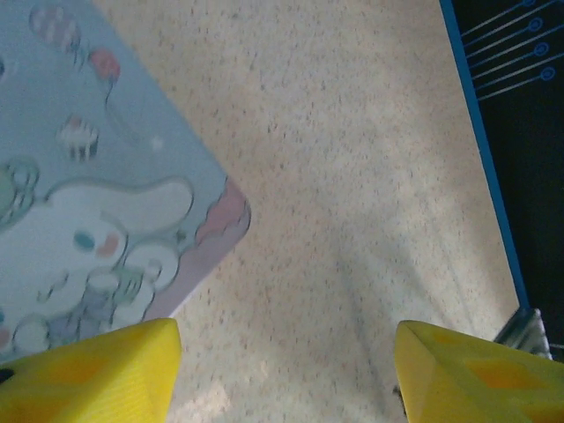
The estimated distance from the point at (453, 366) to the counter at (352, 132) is 306 mm.
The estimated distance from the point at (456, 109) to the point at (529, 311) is 351 mm.
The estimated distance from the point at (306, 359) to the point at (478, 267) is 323 mm.
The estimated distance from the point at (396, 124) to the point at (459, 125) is 163 mm.
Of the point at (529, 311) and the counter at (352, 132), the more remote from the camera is the point at (529, 311).
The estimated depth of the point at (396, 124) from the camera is 398 mm.
